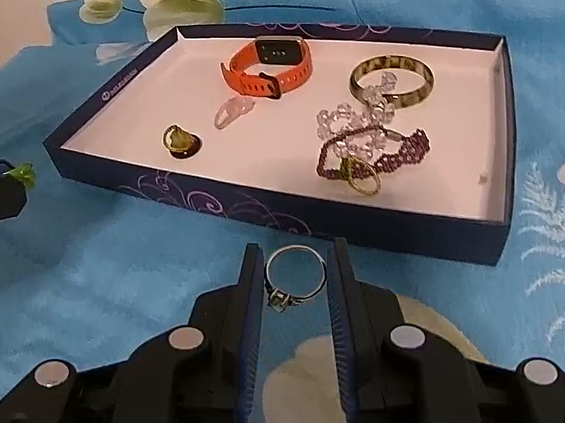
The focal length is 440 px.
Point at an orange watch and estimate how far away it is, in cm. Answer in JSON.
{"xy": [272, 49], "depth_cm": 35.8}
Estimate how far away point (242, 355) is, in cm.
7.8
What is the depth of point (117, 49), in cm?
46.9
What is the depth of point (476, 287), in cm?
18.1
